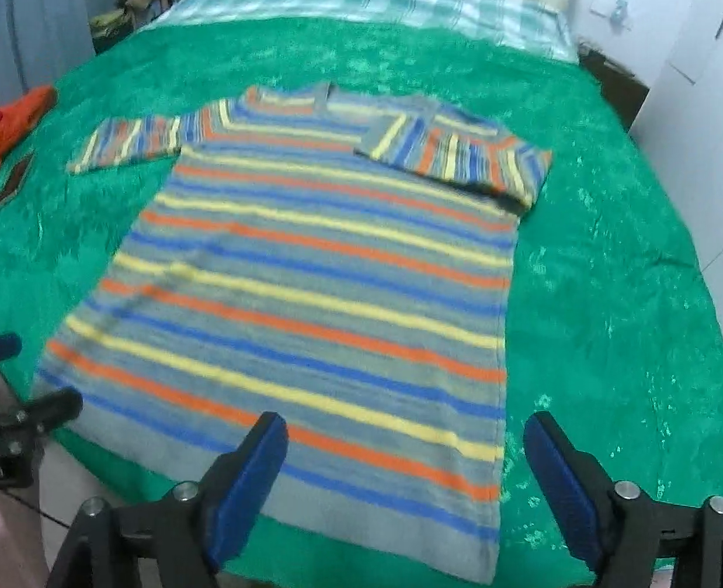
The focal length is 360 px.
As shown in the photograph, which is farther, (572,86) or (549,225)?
(572,86)

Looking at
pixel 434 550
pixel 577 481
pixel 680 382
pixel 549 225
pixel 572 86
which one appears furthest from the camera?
pixel 572 86

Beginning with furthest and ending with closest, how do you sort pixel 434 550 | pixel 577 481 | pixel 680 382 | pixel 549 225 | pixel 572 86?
pixel 572 86 > pixel 549 225 > pixel 680 382 > pixel 434 550 > pixel 577 481

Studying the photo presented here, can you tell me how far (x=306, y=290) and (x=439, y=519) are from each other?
0.595ft

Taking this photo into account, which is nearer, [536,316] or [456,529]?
[456,529]

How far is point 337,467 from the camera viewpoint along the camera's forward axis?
0.195m

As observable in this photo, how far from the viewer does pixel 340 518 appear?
0.177 m

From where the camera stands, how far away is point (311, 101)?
43.7cm

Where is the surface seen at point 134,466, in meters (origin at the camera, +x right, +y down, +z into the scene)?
(-0.155, 0.108, 0.182)

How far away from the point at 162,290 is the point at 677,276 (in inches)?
20.62

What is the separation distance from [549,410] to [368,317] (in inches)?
5.80

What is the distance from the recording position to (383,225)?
1.012 feet

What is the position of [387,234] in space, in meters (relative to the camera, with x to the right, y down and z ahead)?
(0.022, -0.050, 0.302)

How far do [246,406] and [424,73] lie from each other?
2.017 ft

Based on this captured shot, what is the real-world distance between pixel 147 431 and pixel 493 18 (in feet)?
4.972

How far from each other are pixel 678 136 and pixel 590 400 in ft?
5.444

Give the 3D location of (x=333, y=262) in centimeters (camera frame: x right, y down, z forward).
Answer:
(-2.2, -2.5, 28.2)

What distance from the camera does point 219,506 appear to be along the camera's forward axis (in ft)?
0.219

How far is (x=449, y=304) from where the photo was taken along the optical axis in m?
0.266

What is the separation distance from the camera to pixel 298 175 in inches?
13.50

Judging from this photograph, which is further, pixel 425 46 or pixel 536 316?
pixel 425 46

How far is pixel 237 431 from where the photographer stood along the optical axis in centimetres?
20.3

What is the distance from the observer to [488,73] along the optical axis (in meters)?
0.606
